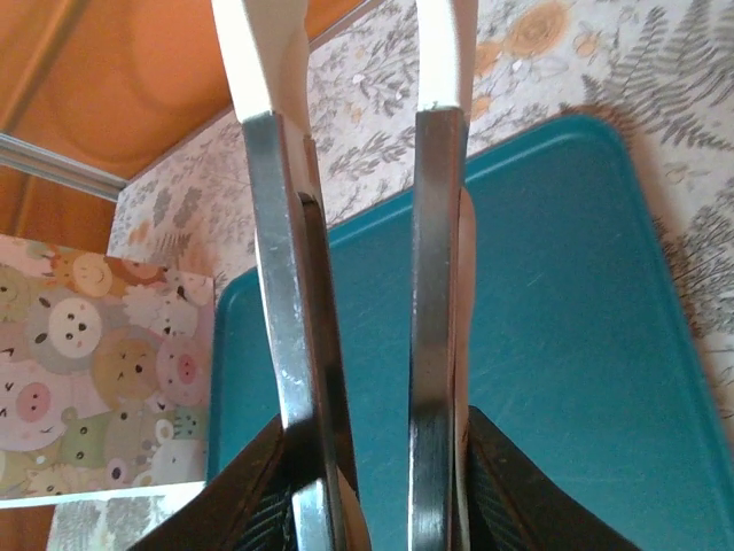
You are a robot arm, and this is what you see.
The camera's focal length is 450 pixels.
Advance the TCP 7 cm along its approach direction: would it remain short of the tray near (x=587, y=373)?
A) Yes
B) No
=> A
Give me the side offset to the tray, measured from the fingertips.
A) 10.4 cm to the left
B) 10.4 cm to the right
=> B
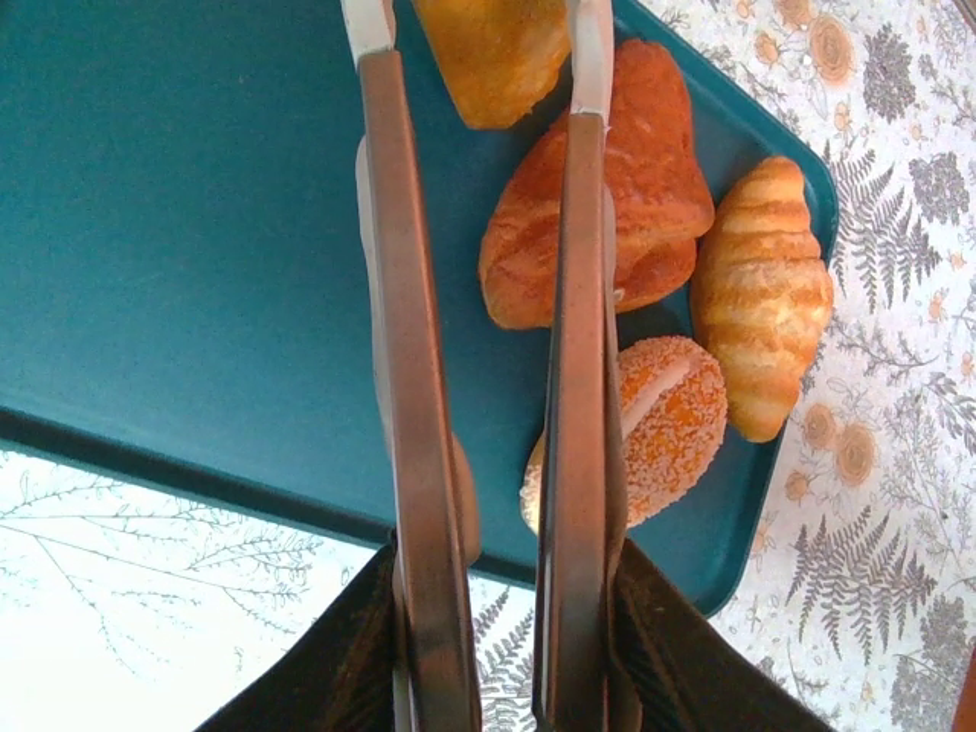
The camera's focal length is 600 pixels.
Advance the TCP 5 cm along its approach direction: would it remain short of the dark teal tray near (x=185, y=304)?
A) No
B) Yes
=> B
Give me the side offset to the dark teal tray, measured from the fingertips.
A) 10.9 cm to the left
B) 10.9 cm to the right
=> A
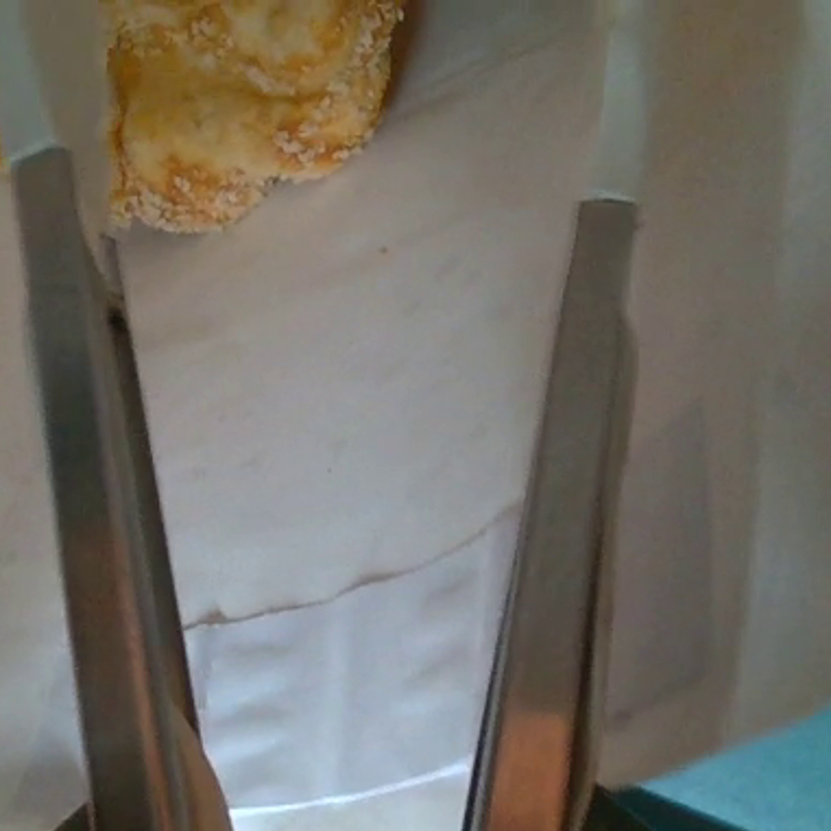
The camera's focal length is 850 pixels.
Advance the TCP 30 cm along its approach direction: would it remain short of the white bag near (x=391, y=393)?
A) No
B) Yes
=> A
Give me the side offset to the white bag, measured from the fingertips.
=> 1.8 cm to the right
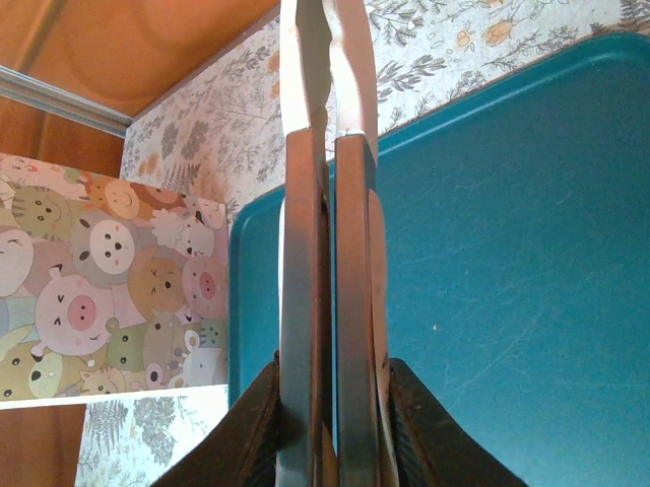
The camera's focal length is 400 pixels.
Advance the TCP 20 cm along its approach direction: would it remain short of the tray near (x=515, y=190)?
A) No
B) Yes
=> A
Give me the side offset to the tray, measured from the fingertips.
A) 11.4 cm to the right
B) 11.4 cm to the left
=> A
